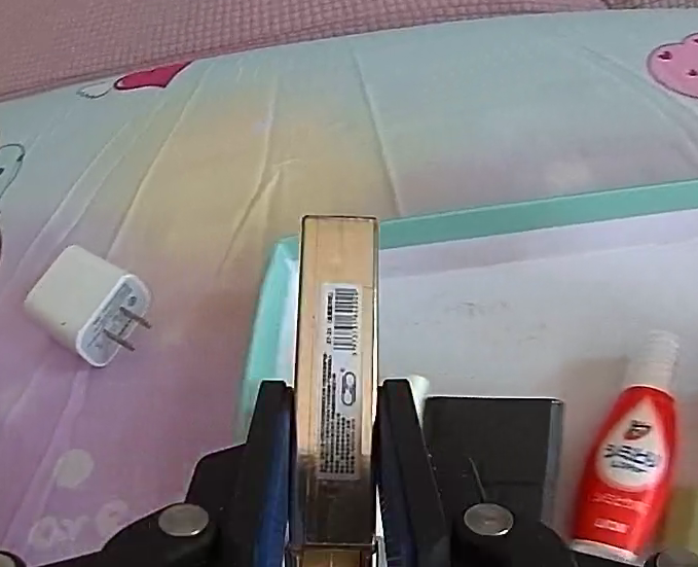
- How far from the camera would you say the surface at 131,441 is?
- About 24.0 cm.
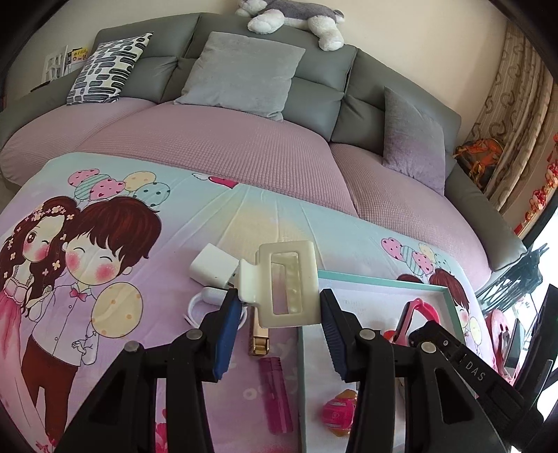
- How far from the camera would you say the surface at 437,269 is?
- About 36.4 cm.
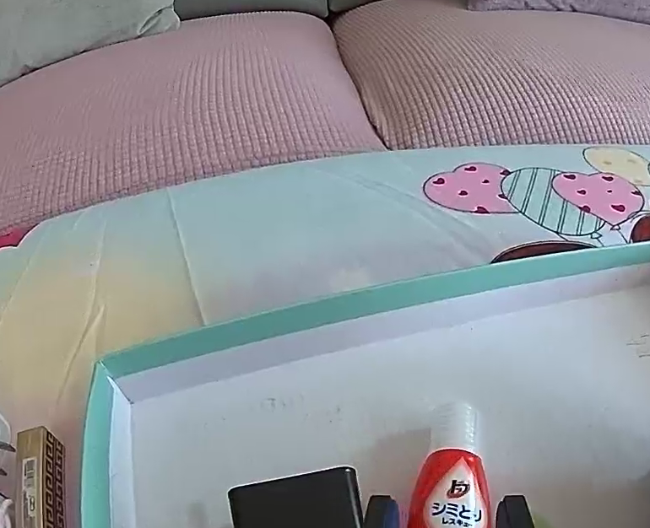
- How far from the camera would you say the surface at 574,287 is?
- About 22.8 cm.
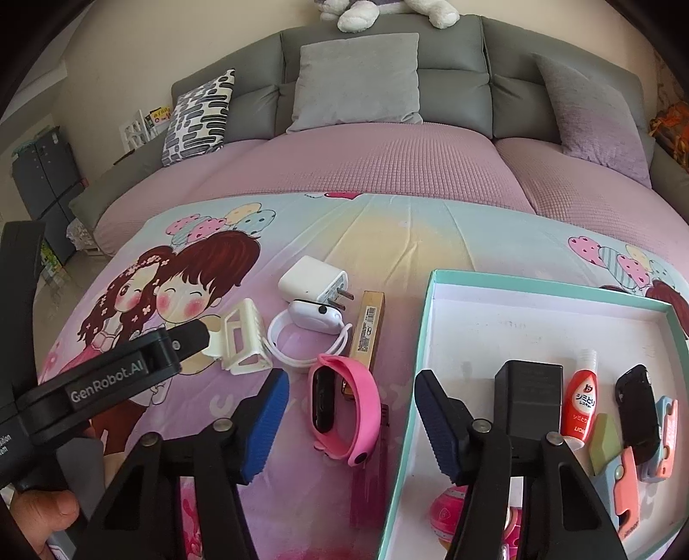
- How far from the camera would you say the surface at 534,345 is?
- About 16.3 cm.
